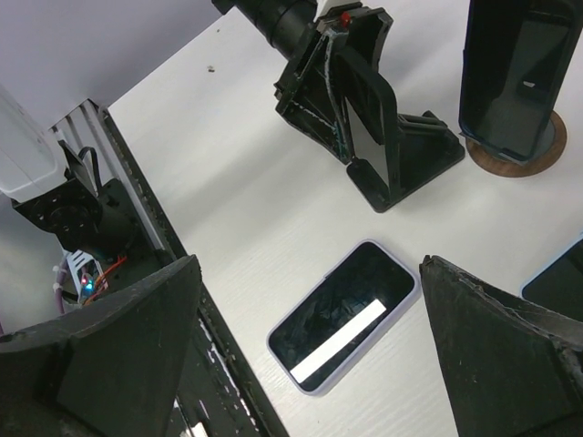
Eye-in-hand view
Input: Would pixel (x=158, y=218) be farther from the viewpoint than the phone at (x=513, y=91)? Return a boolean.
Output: True
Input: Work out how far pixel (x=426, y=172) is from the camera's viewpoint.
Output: Approx. 40.4 cm.
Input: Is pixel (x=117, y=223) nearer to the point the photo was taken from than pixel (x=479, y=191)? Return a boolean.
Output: False
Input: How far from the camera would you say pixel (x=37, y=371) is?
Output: Approx. 6.5 cm.
